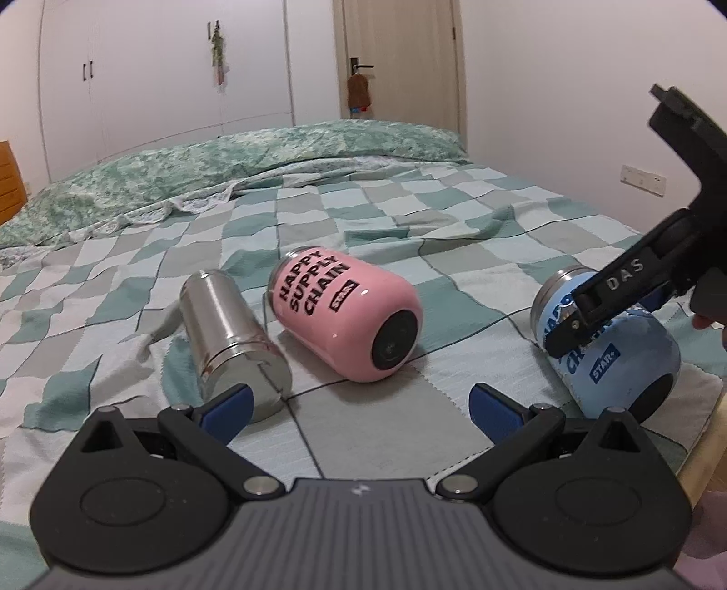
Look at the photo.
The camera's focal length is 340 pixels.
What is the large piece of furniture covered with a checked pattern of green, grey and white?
A bed

Quick one: the surface at (383, 54) nearer the lens than the pink cup near (345, 312)? Write 1 for yes and 0 for no.
0

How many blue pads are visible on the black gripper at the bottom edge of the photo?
Two

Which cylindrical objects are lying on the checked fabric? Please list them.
Silver cup, pink cup, light blue cup

Quick check: how far is the slim steel cup near (231, 336) from the pink cup near (345, 312)? Report lengths in centimetres.
I'd say 7.8 centimetres.

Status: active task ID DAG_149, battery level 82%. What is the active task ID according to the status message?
DAG_149

